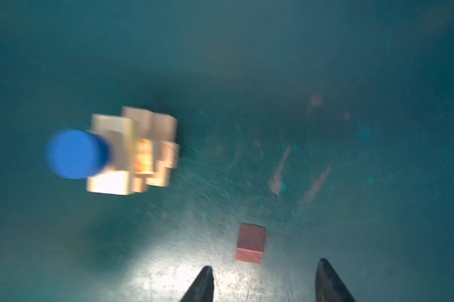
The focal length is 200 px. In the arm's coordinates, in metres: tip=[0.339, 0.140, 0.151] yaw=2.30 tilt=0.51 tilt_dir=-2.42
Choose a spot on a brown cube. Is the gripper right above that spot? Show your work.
Brown cube: at (251, 243)
Where the gripper would land: (252, 213)
Error right in the image ≈ -0.001 m
Error up in the image ≈ -0.028 m
Image right, in the arm's axes = (cos(yaw), sin(yaw)) = (cos(2.30), sin(2.30)) = (-0.666, 0.746)
Image up, in the arm's axes = (-sin(yaw), cos(yaw)) = (-0.746, -0.666)
Move = error right × image right + error up × image up = -0.001 × (-0.666, 0.746) + (-0.028) × (-0.746, -0.666) = (0.022, 0.018) m
Goal = tip + move = (0.339, 0.140) + (0.022, 0.018) = (0.361, 0.158) m
Distance to move = √(0.022² + 0.018²) = 0.028 m
Lined up (within 0.02 m)? 0.028 ≥ 0.02, so no
